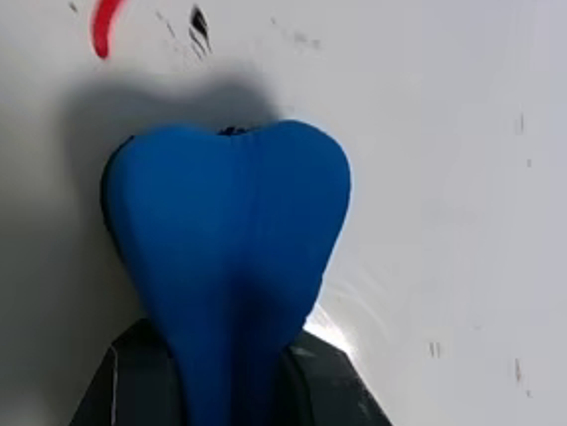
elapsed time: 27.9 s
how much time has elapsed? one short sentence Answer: 27.9 seconds have elapsed.
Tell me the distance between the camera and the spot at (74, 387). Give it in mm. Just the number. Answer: 131
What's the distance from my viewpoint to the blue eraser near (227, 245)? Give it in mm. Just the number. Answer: 112
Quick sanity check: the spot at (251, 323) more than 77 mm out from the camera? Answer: Yes
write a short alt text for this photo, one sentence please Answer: a blue object with a two-lobed top sits between dark gripper fingers over a white surface with a few stray marks.
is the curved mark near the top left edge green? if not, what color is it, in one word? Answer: red
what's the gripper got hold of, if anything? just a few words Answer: a blue, two-lobed object
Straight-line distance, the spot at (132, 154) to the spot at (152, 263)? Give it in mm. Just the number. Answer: 16
